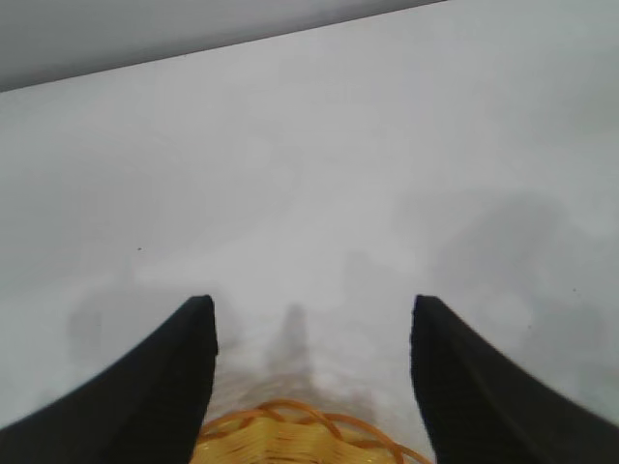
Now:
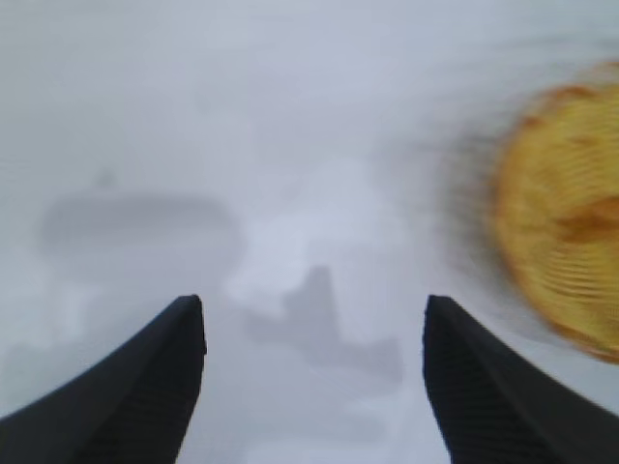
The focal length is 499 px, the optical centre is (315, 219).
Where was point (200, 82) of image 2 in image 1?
out of view
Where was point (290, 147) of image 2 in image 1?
out of view
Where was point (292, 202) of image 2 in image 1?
out of view
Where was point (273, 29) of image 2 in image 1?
out of view
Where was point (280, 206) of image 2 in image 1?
out of view
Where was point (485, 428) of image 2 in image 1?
on the gripper
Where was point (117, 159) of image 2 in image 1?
out of view
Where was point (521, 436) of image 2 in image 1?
on the gripper
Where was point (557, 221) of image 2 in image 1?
out of view
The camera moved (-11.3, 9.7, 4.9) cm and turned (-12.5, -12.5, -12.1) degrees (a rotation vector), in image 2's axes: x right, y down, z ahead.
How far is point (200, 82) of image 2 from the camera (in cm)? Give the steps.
Match in image 1: out of view, so can't triangulate
Depth ≈ 20.1 cm
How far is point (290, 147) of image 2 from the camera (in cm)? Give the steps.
Match in image 1: out of view, so can't triangulate
Depth ≈ 19.6 cm
